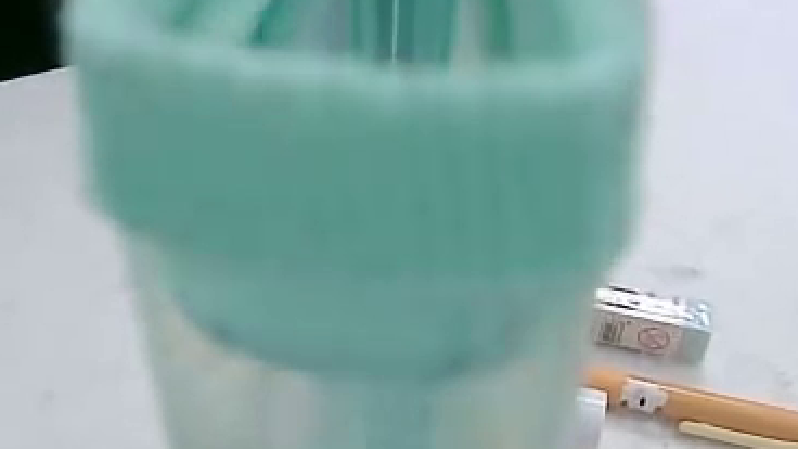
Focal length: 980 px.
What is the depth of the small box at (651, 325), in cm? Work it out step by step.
Physical size ≈ 2.0 cm
Opposite edges: (646, 355), (657, 295)
Size in the image = √((657 - 646)² + (355 - 295)²) = 61 px
Depth = focal length · physical size / size in the image = 980 · 2.0 / 61 = 32.1 cm
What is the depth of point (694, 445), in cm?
30.0
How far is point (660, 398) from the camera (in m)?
0.306
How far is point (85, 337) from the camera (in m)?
0.335
